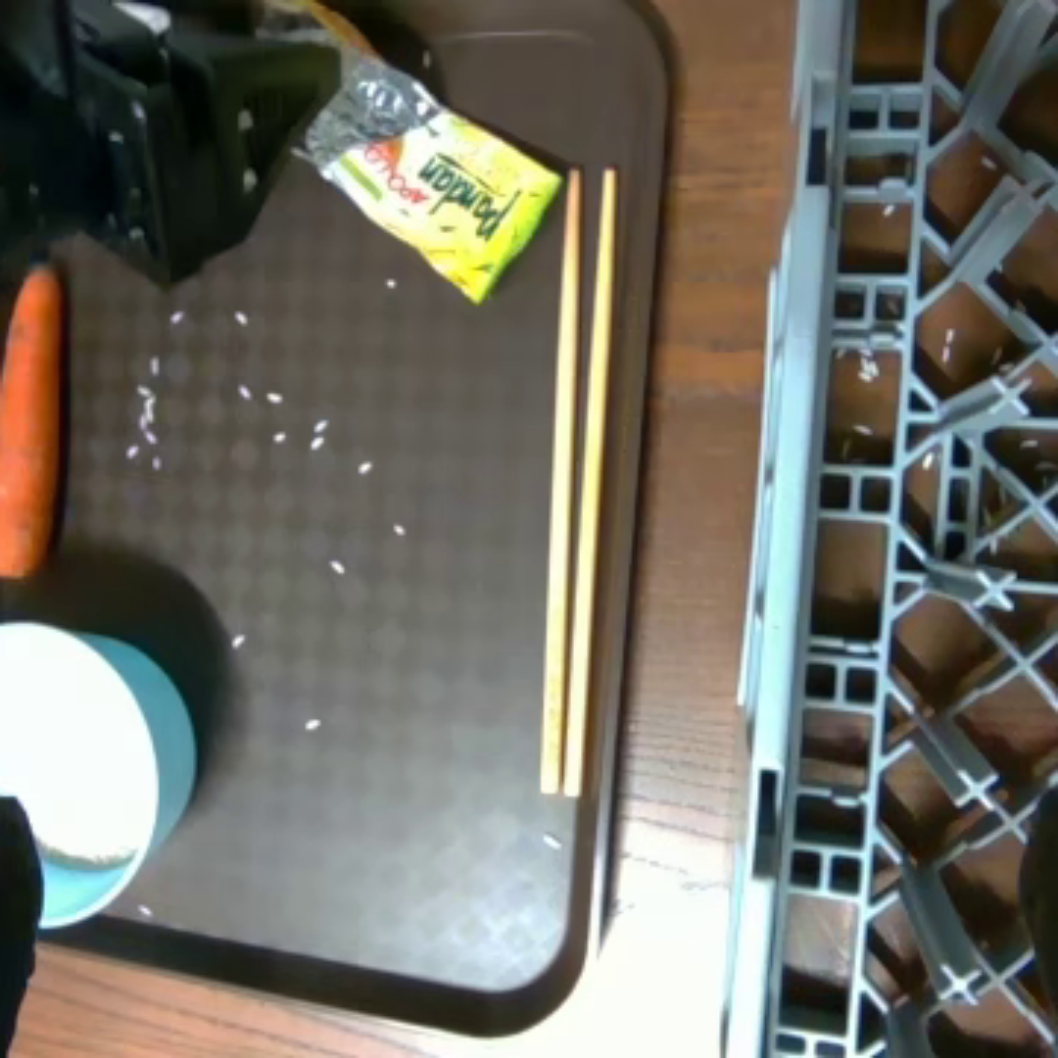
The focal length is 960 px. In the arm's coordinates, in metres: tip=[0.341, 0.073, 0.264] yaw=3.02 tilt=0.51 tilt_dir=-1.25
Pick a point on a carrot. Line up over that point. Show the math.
Carrot: at (13, 515)
Spot straight below the gripper: (708, 638)
Error right in the picture ≈ -0.289 m
Error up in the picture ≈ 0.045 m
Picture right, in the arm's axes = (cos(yaw), sin(yaw)) = (cos(3.02), sin(3.02)) = (-0.993, 0.121)
Picture up, in the arm's axes = (-sin(yaw), cos(yaw)) = (-0.121, -0.993)
Move = error right × picture right + error up × picture up = -0.289 × (-0.993, 0.121) + 0.045 × (-0.121, -0.993) = (0.282, -0.080) m
Target = tip + move = (0.341, 0.073) + (0.282, -0.080) = (0.623, -0.007) m
Length of the move = √(0.282² + (-0.080)²) = 0.293 m
Lined up before the move (within 0.02 m)? 0.293 ≥ 0.02, so no
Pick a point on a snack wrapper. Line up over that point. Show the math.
Snack wrapper: at (433, 174)
Spot straight below the gripper: (708, 638)
Error right in the picture ≈ -0.104 m
Error up in the picture ≈ 0.178 m
Picture right, in the arm's axes = (cos(yaw), sin(yaw)) = (cos(3.02), sin(3.02)) = (-0.993, 0.121)
Picture up, in the arm's axes = (-sin(yaw), cos(yaw)) = (-0.121, -0.993)
Move = error right × picture right + error up × picture up = -0.104 × (-0.993, 0.121) + 0.178 × (-0.121, -0.993) = (0.082, -0.189) m
Target = tip + move = (0.341, 0.073) + (0.082, -0.189) = (0.423, -0.116) m
Length of the move = √(0.082² + (-0.189)²) = 0.206 m
Lined up before the move (within 0.02 m)? 0.206 ≥ 0.02, so no
